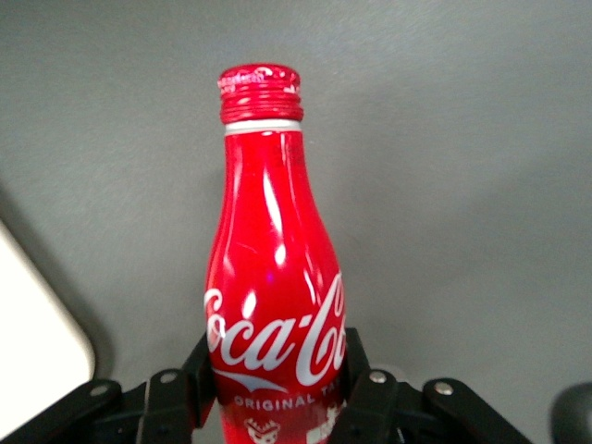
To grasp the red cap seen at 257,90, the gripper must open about 17 mm.
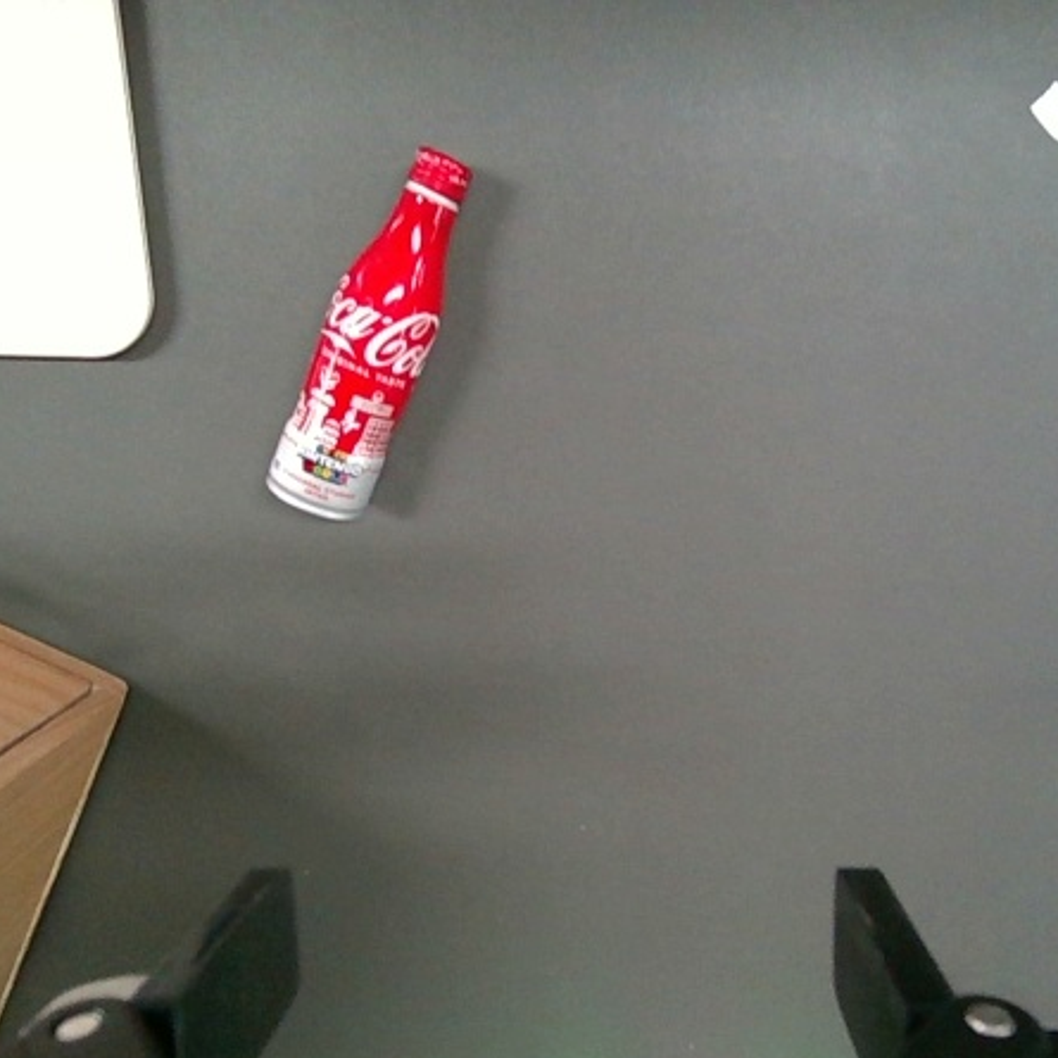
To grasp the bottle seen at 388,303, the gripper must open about 51 mm.
